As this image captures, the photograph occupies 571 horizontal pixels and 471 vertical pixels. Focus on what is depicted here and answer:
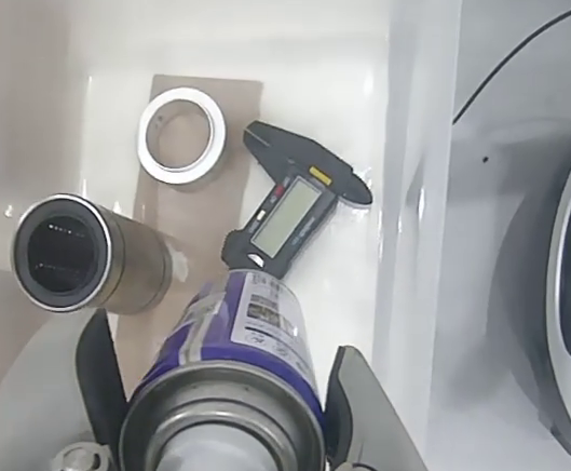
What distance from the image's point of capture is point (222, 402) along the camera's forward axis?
0.331 feet

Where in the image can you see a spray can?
[249,325]

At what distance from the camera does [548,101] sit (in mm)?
993

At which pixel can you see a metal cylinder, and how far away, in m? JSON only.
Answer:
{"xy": [87, 264], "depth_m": 0.220}

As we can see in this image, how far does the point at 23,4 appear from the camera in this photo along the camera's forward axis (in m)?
0.256

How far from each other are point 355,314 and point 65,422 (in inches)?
7.55

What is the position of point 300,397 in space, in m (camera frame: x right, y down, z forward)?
(0.004, 0.034, 0.106)

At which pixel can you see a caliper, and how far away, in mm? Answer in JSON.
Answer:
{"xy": [293, 205], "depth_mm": 268}

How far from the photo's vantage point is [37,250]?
224 millimetres

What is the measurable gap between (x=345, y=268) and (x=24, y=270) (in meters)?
0.156

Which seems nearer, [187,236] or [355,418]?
[355,418]

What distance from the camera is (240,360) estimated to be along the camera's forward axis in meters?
0.107

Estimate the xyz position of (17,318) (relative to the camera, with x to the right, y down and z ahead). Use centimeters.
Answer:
(-13.8, 4.0, 25.2)

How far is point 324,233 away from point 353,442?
183 millimetres

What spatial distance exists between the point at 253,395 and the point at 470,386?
0.916 m

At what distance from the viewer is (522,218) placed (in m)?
0.962

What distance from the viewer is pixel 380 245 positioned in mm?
274

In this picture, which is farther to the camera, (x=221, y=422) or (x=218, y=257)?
(x=218, y=257)

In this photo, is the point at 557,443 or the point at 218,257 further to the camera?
the point at 557,443

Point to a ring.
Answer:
[181,134]

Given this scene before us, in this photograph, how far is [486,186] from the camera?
97.8 cm
